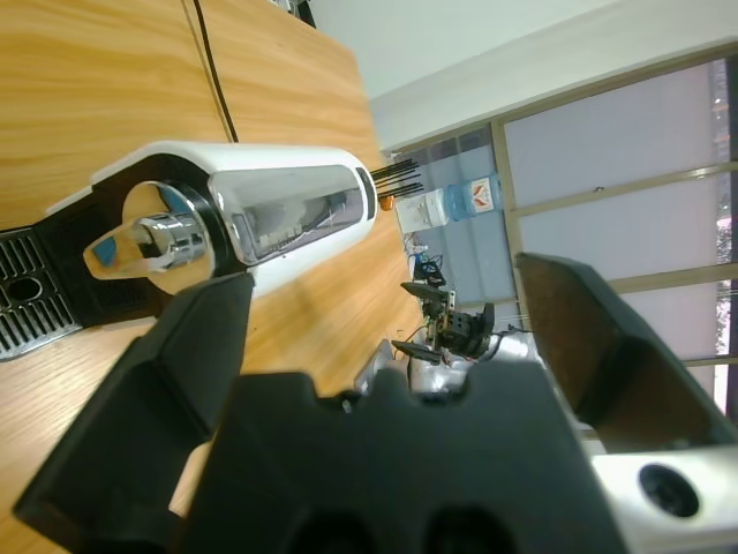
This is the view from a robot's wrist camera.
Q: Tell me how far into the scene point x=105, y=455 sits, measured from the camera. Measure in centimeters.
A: 6 centimeters or so.
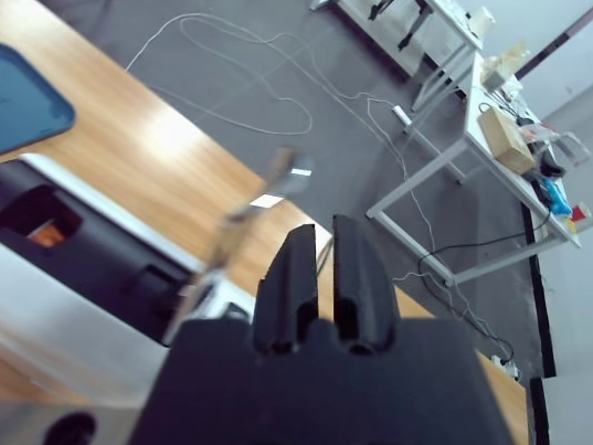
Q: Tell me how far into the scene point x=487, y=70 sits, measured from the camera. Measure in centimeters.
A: 206 centimeters or so.
